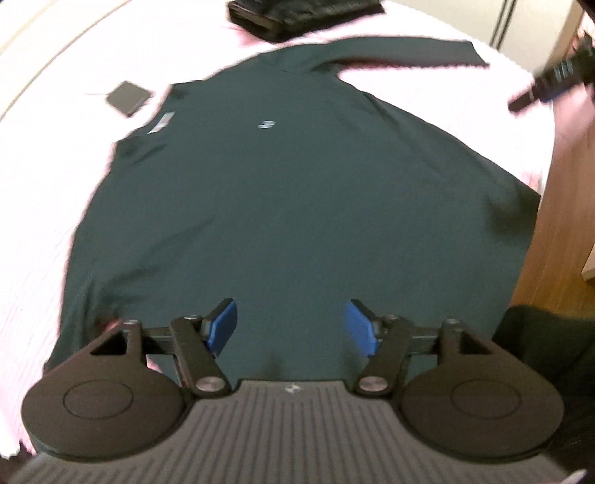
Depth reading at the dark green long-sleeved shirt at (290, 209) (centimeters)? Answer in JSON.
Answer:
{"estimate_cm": 28.7}
